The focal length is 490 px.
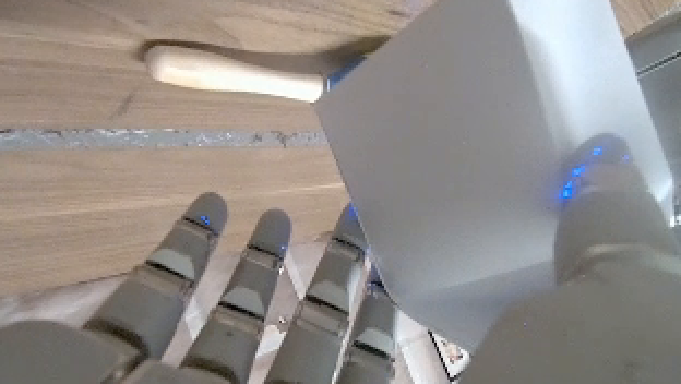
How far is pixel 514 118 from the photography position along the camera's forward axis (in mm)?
121

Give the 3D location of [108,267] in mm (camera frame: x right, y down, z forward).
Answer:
(-231, 71, 485)

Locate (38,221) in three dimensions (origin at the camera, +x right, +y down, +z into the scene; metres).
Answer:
(-0.211, 0.021, 0.346)

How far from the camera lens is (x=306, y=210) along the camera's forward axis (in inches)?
23.69

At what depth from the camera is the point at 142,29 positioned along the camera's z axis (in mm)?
235

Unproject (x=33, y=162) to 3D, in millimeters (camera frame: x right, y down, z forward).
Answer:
(-173, -13, 285)

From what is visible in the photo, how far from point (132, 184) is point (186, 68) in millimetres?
139

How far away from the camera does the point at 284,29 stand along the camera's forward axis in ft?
0.915

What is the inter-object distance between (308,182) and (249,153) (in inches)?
4.85

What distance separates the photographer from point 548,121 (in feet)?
0.383

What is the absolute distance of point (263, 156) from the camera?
40.9 cm

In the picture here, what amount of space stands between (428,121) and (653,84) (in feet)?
0.918

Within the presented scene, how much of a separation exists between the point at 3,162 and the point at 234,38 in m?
0.141

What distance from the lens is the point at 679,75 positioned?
1.080 feet

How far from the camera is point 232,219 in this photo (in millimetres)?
515

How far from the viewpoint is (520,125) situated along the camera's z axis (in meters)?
0.120

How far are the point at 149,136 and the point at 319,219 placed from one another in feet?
1.221
